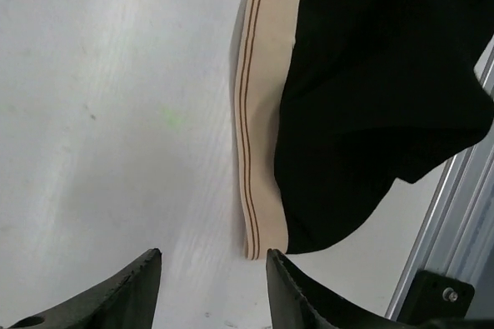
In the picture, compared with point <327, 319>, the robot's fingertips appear higher.
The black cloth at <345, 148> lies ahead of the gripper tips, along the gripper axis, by 115 millimetres.
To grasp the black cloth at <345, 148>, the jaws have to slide right.
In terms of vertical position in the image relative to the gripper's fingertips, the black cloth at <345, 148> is further up.
